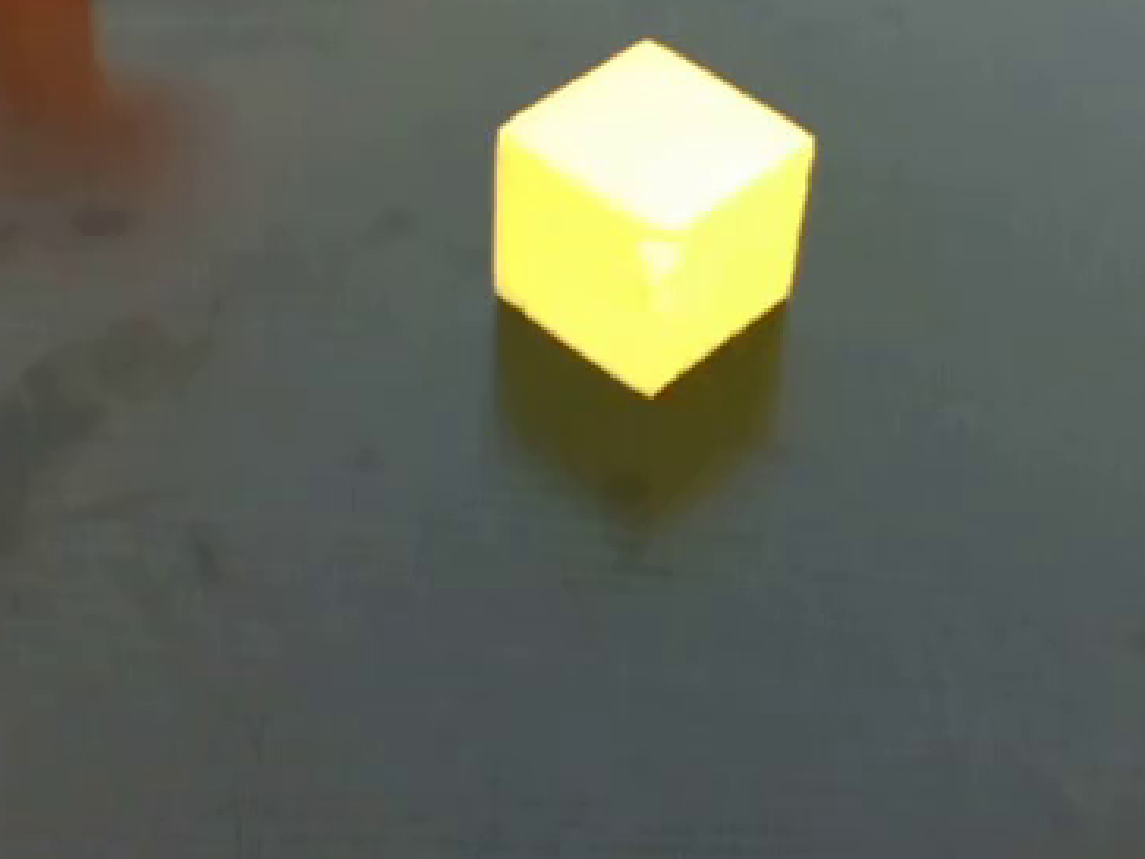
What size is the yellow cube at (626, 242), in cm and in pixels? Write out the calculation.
Physical size ≈ 5.0 cm
Edges: (566, 344), (725, 79)
Size in pixels = √((725 − 566)² + (344 − 79)²) = 309 px
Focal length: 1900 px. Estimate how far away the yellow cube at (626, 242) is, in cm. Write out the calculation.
Distance from the camera = focal length × physical size / size in pixels = 1900 × 5.0 / 309 = 30.7 cm
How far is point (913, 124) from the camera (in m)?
0.37
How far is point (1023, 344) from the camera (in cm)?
32.7
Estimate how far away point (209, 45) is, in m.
0.37
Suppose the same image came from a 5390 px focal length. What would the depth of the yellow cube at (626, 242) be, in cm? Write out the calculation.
Distance from the camera = focal length × physical size / size in pixels = 5390 × 5.0 / 309 = 87.2 cm
